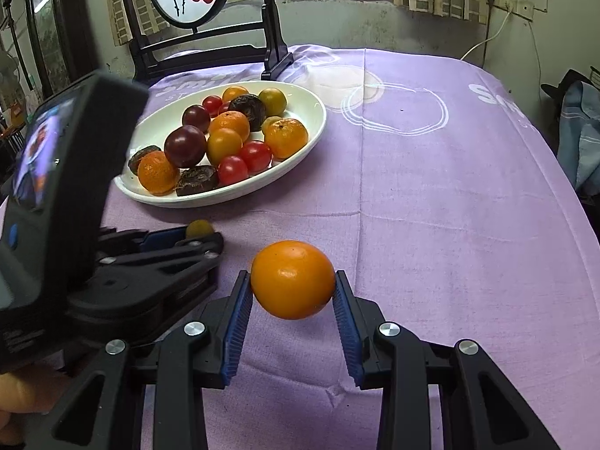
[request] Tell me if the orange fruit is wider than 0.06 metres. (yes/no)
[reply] no
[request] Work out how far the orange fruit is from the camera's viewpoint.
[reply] 0.105 metres
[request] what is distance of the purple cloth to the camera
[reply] 0.214 metres
